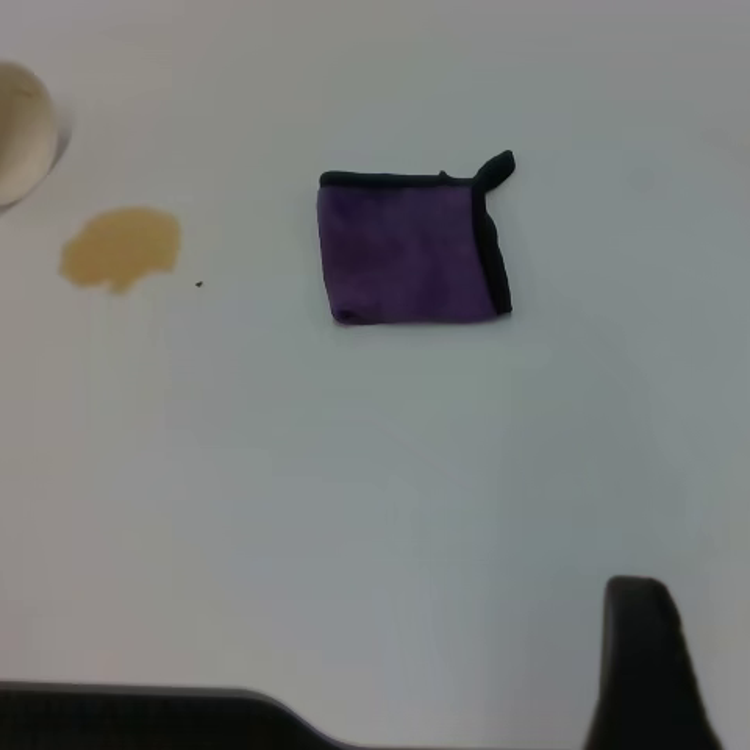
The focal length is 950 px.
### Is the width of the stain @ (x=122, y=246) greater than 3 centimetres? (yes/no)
Yes

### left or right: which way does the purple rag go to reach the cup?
Left

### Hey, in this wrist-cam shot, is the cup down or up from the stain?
Up

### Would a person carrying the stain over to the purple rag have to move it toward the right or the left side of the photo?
Right

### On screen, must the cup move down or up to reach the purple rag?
Down

